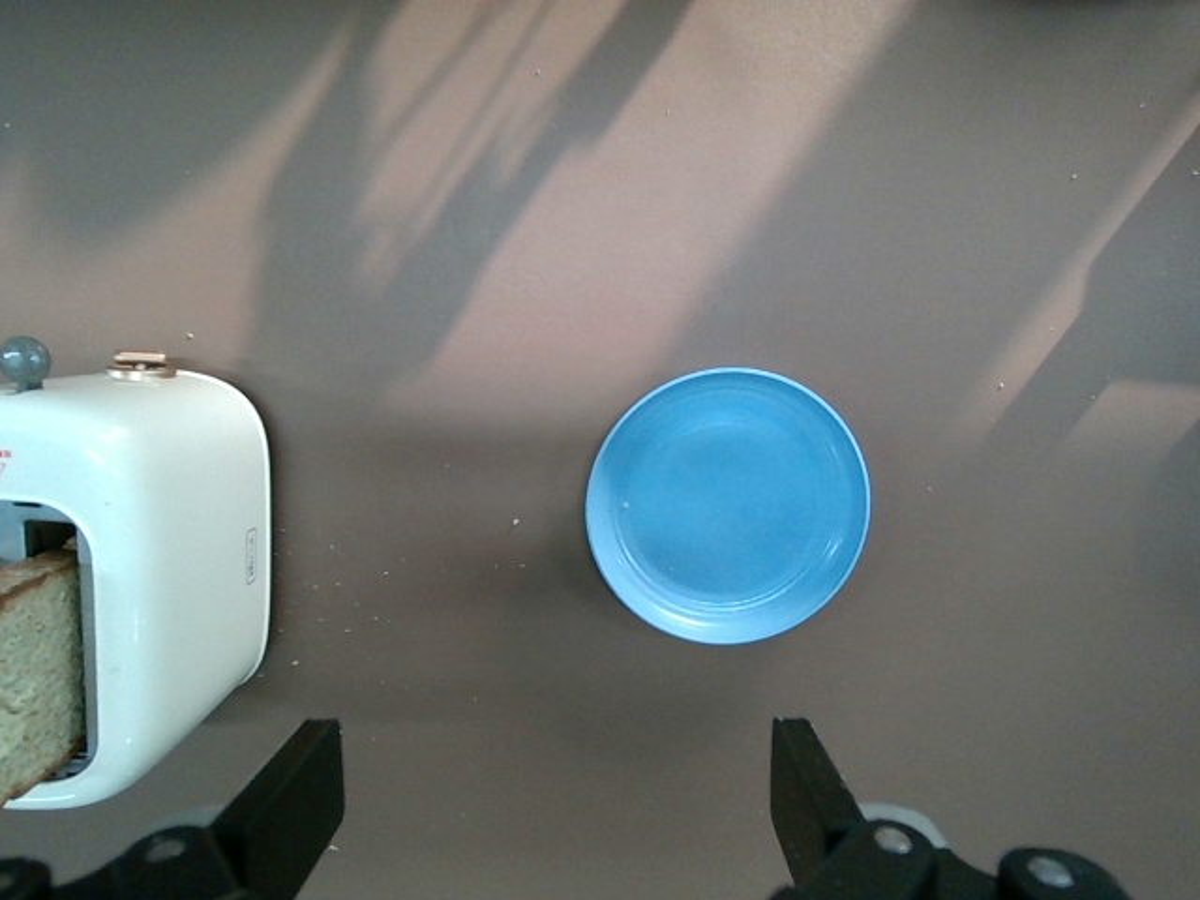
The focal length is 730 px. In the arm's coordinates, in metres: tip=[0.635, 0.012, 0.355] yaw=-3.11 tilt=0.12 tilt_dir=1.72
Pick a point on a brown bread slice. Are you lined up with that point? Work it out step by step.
Brown bread slice: pixel (38, 666)
Where the gripper would land: (584, 442)
Offset right in the picture: about -0.266 m
Offset up in the picture: about -0.072 m
Picture right, in the arm's axes = (cos(yaw), sin(yaw)) = (cos(-3.11), sin(-3.11)) = (-1.000, -0.032)
Picture up, in the arm's axes = (-sin(yaw), cos(yaw)) = (0.032, -1.000)
Move = offset right * picture right + offset up * picture up = -0.266 * (-1.000, -0.032) + (-0.072) * (0.032, -1.000) = (0.264, 0.081) m
Target = tip + move = (0.635, 0.012) + (0.264, 0.081) = (0.899, 0.093) m
Distance to move = sqrt(0.264^2 + 0.081^2) = 0.276 m
Lined up (within 0.02 m)? 0.276 >= 0.02, so no
